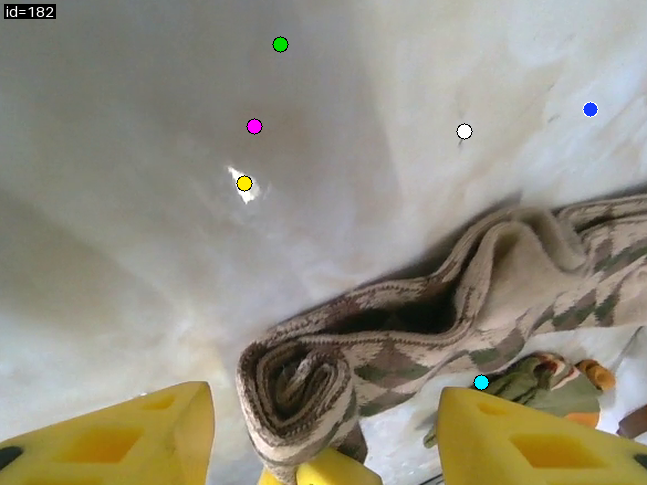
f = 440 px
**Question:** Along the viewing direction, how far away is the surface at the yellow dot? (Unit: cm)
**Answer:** 8.5

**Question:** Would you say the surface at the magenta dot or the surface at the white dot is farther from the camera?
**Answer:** surface at the white dot

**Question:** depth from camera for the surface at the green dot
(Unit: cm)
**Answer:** 7.0

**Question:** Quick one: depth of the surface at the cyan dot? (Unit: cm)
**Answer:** 25.9

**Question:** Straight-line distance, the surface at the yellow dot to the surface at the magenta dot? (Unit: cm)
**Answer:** 1.2

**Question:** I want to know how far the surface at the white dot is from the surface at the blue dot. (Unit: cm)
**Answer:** 4.6

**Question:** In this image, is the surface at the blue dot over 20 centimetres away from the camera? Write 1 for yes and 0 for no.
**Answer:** 0

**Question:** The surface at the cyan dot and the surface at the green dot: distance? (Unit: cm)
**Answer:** 24.4

